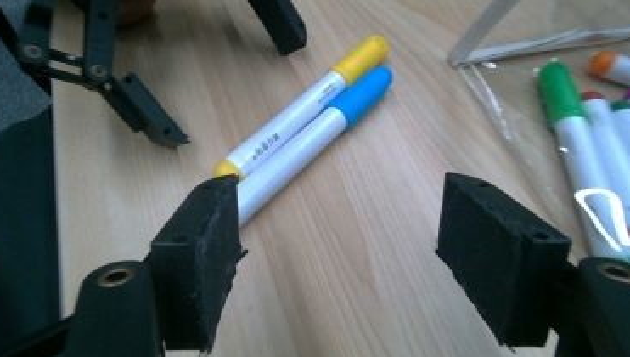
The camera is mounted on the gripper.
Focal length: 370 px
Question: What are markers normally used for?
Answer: They are normally used for drawing, colouring or writing.

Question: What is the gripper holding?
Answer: Nothing; its jaws are open.

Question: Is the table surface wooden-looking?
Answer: Yes, the table has a light wood-grain surface.

Question: need distance the yellow marker @ (306, 111) to the blue marker @ (323, 136)
Use cm. Answer in JSON.
Answer: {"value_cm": 1.8}

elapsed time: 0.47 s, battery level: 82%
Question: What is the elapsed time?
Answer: The elapsed time is 0.47 s.

Question: Depth check: is pixel (515, 301) in front of the yellow marker @ (306, 111) from the camera's point of view? Answer in JSON.
Answer: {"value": true}

